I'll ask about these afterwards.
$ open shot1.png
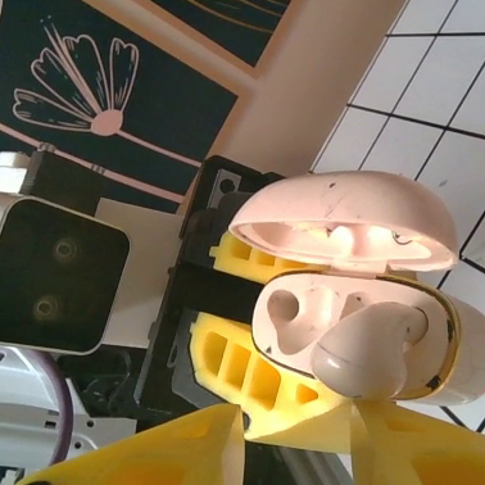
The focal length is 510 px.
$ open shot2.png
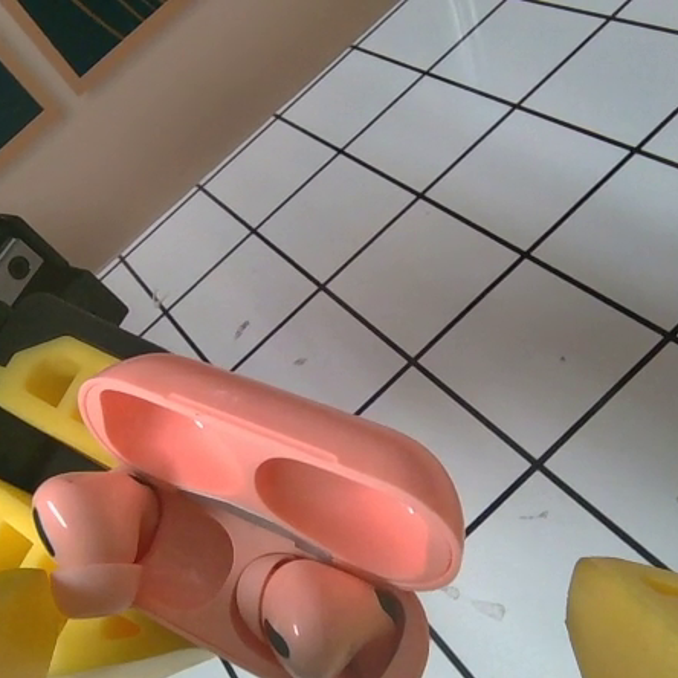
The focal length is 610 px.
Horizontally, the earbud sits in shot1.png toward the right.
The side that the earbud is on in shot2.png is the left.
